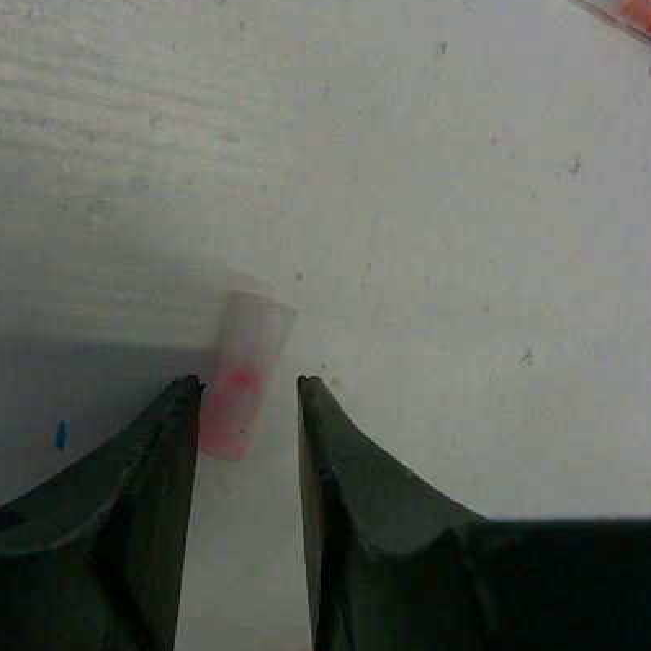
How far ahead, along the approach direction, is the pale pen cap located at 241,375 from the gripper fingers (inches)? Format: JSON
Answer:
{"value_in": 0.3}
